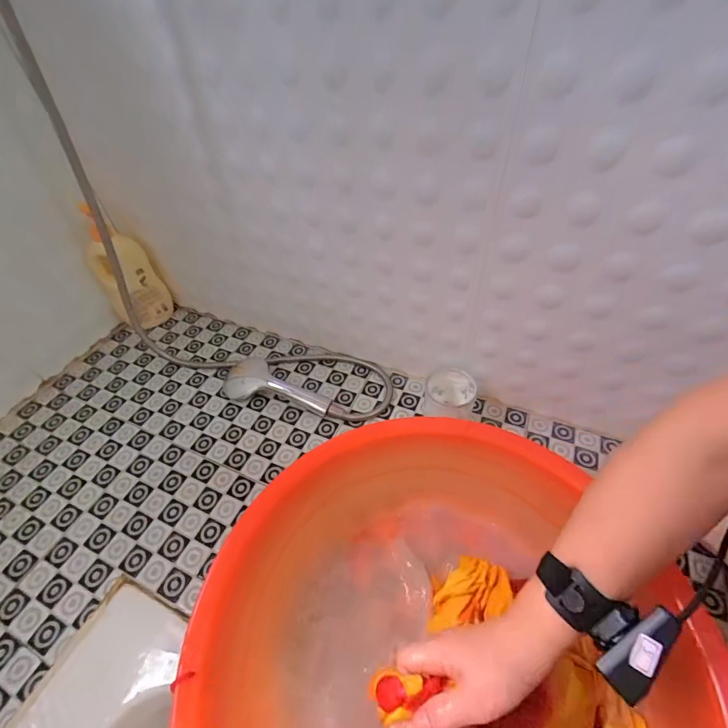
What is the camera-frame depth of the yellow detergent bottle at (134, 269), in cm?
74.5
